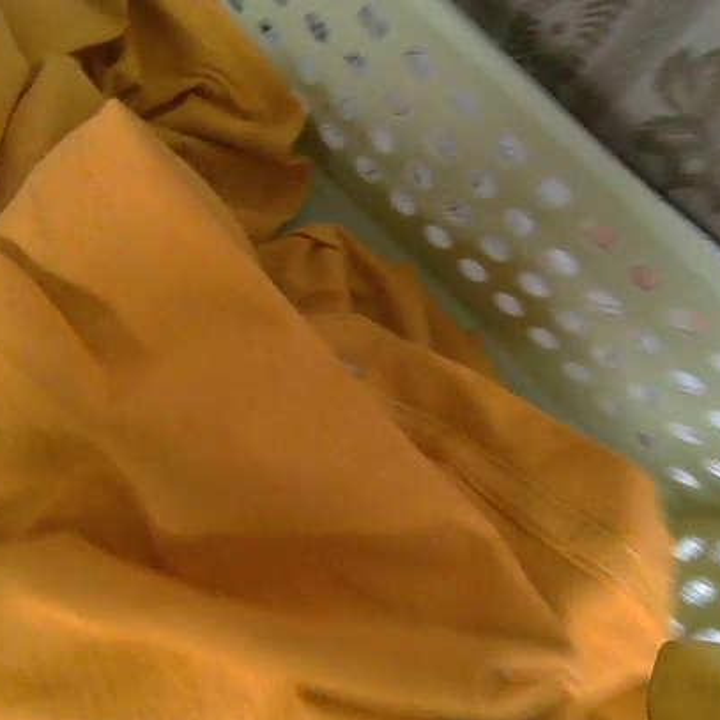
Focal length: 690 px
Prompt: Is the gripper's aim off the shirt at column 216, row 496 by no more than 1.2 inches? Reply YES or NO.
Response: YES.

Prompt: Robot self-check: advance 0.6 inches in gripper direction; still short of the shirt at column 216, row 496? Reply YES or NO.
Response: YES.

